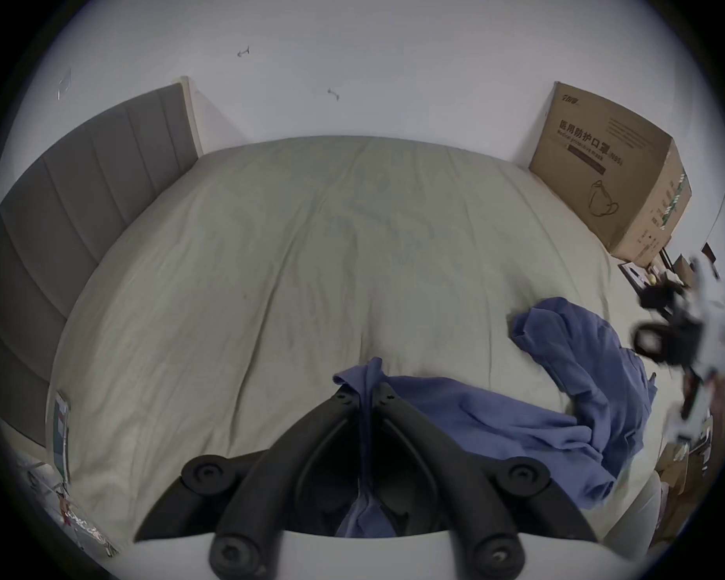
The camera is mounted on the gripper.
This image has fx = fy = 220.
The spot at (387, 127) sits deeper in the scene than the short-sleeved shirt at (499, 417), by 530 millimetres.
The picture puts the spot at (388, 274) at a depth of 280 millimetres.
Between the spot at (212, 290) and the spot at (536, 439), the one that comes first in depth is the spot at (536, 439).
Seen from the camera, the spot at (376, 319) lies at a depth of 240 millimetres.
The spot at (206, 447) lies at roughly 142 millimetres from the camera.
The distance between the lens and the spot at (307, 411) is 178 millimetres.
The actual distance between the spot at (536, 439) and the short-sleeved shirt at (499, 417) is close to 61 millimetres.
